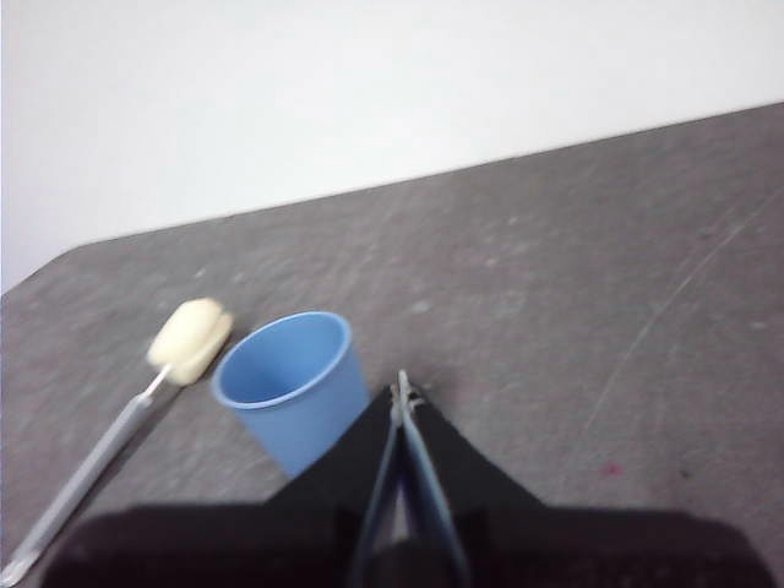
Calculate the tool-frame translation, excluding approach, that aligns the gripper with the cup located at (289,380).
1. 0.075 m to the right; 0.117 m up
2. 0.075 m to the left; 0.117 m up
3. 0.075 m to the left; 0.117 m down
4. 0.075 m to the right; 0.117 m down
3. 0.075 m to the left; 0.117 m down

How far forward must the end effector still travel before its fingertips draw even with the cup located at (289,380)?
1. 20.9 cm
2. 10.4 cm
1. 20.9 cm

